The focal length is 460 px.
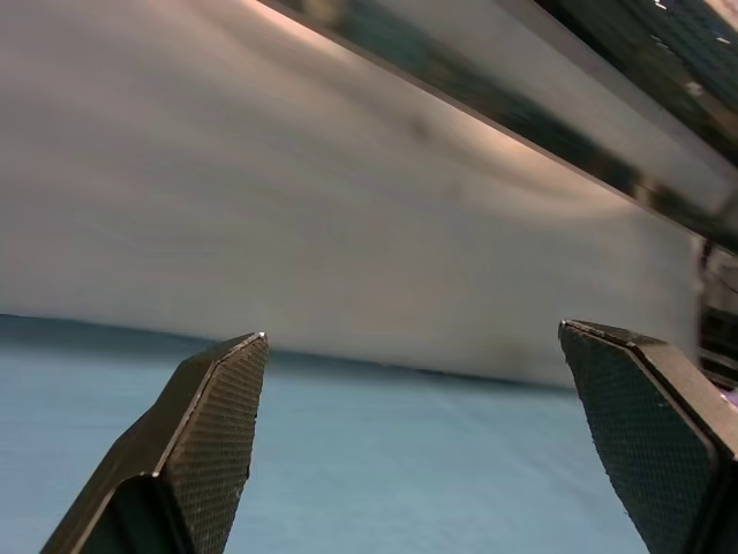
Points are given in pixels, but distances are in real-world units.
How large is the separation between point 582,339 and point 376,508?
0.315m

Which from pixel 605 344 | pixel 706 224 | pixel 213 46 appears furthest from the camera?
pixel 706 224

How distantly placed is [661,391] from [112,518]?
0.260ft

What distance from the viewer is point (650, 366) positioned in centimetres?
7.3

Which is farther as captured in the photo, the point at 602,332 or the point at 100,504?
the point at 602,332

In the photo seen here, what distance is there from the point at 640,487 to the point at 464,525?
0.347m

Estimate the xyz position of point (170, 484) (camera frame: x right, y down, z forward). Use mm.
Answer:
(-27, 27, 61)

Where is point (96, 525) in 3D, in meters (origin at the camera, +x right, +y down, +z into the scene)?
(-0.034, 0.030, 0.055)

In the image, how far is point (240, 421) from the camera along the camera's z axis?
9.0 cm

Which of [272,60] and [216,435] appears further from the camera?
[272,60]

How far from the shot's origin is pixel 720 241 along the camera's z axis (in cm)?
87.2

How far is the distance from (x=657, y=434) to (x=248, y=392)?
7.5 cm

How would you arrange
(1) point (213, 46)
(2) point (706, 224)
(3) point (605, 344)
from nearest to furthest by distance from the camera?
(3) point (605, 344), (1) point (213, 46), (2) point (706, 224)

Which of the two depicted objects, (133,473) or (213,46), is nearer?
(133,473)

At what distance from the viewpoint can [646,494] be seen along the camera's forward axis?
2.88 inches

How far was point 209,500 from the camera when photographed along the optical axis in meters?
0.073

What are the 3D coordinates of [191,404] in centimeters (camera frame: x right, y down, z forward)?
(-2.7, 1.8, 7.0)

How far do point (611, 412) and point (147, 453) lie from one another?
3.06 inches

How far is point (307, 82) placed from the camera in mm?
510

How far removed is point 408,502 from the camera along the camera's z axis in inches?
15.08

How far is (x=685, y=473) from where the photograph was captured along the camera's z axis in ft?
0.210

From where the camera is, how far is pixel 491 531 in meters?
0.380

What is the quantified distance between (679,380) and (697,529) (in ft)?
0.068
